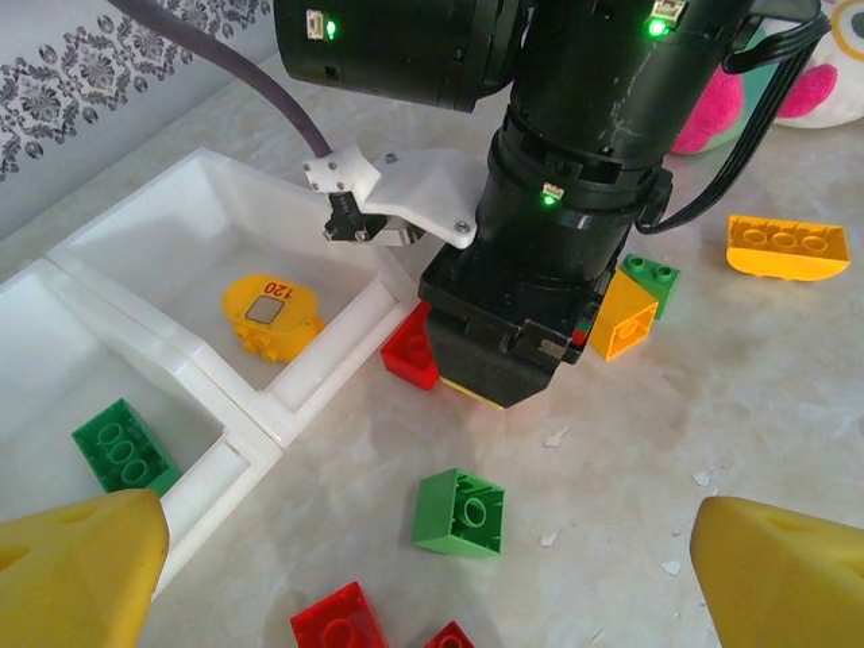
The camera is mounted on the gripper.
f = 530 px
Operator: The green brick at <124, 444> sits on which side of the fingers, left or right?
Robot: left
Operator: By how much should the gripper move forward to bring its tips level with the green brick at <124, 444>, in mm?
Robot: 158 millimeters
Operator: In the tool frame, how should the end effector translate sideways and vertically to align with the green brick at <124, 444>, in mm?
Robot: left: 163 millimeters, down: 110 millimeters
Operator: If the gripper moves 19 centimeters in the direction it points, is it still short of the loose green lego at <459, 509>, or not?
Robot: no
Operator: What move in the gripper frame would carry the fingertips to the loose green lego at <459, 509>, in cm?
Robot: right: 1.5 centimeters, down: 10.9 centimeters, forward: 11.3 centimeters
